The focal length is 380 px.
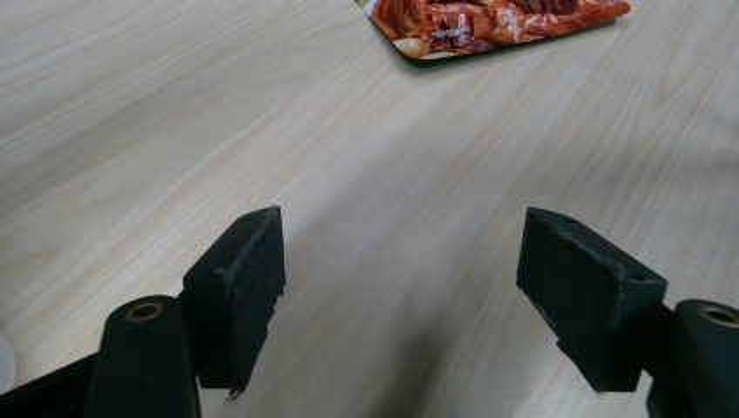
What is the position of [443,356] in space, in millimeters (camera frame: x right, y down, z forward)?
(26, 52, 134)

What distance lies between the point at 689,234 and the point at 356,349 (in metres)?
0.150

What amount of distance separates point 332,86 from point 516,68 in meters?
0.108

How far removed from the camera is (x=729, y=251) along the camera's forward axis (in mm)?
157

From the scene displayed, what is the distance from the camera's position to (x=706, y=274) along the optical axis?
152 mm

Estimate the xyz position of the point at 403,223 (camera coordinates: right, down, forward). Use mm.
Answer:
(14, 6, 163)

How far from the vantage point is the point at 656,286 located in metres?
0.067

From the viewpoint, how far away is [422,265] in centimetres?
15.3

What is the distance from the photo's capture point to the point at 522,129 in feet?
0.635

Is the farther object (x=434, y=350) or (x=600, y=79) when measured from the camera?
(x=600, y=79)

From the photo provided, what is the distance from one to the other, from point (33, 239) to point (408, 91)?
0.614 feet

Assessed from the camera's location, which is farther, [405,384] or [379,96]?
[379,96]

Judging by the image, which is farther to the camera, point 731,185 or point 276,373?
point 731,185

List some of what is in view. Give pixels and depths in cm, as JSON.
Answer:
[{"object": "desk", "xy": [175, 131], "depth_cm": 19.1}]

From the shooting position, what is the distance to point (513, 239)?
160 mm

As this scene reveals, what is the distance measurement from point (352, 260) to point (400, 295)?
2.4cm

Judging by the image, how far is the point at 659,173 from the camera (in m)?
0.179

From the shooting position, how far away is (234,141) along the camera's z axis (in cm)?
18.7
